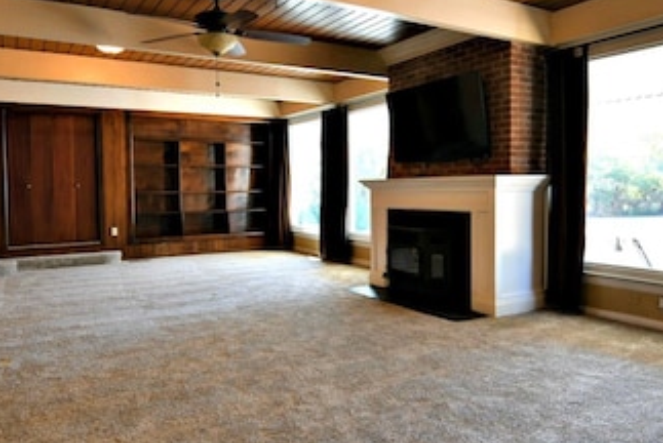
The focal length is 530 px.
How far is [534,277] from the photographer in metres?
5.12

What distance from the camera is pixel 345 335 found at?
4.15m

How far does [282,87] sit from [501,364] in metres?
5.13

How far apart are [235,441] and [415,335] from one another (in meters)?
2.07

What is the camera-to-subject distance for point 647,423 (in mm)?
2674

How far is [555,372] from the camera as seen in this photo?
11.1 feet

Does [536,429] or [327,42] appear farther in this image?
[327,42]

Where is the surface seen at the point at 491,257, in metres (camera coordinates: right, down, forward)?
(1.42, 0.31, 4.82)

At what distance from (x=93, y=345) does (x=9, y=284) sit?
10.5 ft

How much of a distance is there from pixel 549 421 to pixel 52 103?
7.68 metres

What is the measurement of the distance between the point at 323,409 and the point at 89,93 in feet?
22.6

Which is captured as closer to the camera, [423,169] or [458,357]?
[458,357]

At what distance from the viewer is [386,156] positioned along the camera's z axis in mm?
7044

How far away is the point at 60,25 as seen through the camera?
4.34m

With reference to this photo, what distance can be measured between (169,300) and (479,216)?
3.13 metres

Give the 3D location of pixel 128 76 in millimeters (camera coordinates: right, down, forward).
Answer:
(-2483, -1773, 6359)

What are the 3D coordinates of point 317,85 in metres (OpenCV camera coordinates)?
(-0.22, -2.02, 7.76)

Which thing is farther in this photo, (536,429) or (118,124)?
(118,124)

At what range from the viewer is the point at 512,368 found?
3.46 metres

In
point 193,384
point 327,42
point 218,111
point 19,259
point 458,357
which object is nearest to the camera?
point 193,384

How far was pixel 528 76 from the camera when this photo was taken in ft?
16.3

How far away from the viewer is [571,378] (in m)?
3.28

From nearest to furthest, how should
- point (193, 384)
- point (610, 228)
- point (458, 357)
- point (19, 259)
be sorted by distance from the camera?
point (193, 384) < point (458, 357) < point (610, 228) < point (19, 259)
